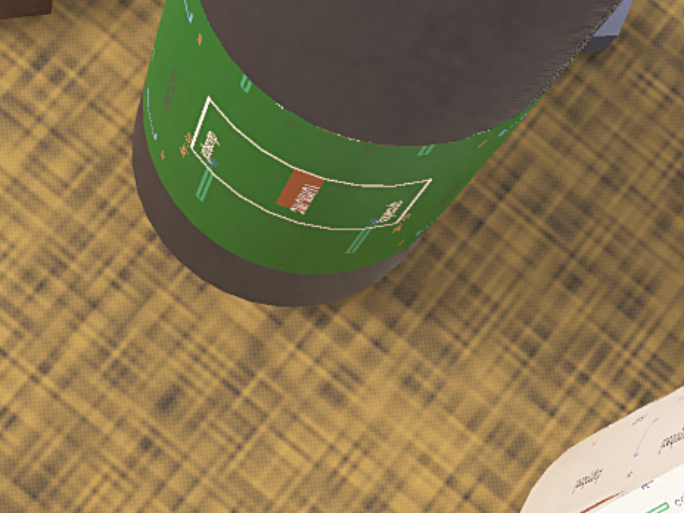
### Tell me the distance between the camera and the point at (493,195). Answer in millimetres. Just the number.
596

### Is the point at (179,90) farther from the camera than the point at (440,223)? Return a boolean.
False

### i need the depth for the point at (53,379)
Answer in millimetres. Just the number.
561

